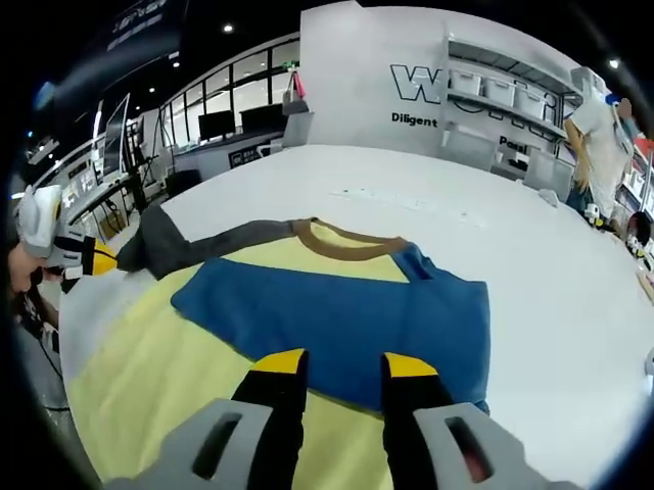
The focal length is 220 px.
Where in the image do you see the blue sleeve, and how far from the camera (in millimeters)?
(338, 312), 176 millimeters

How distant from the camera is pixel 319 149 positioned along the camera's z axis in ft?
2.804

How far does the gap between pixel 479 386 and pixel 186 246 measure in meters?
0.361

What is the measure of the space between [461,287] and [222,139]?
2.997 m

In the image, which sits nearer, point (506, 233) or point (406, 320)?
point (406, 320)

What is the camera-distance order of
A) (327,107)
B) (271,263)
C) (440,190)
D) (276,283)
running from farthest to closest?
1. (327,107)
2. (440,190)
3. (271,263)
4. (276,283)

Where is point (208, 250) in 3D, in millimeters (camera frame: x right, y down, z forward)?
(-172, -7, 247)

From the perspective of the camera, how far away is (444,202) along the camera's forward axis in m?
0.379

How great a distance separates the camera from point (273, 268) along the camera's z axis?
0.221 meters

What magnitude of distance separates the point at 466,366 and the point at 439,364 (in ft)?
0.067

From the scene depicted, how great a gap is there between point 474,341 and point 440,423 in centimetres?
11.5

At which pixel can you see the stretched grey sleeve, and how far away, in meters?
(194,245), 0.257 meters

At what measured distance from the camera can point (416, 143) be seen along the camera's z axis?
2.147 m

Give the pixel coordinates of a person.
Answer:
[604, 143]

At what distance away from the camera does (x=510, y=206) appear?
0.400 m

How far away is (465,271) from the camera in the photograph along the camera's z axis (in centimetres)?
22.0

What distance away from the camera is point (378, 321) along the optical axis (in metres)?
0.169

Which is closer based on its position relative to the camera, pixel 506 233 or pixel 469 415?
pixel 469 415

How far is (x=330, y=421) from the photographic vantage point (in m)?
0.106

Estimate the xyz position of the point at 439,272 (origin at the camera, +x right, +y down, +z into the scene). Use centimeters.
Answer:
(10.7, 1.7, 21.3)
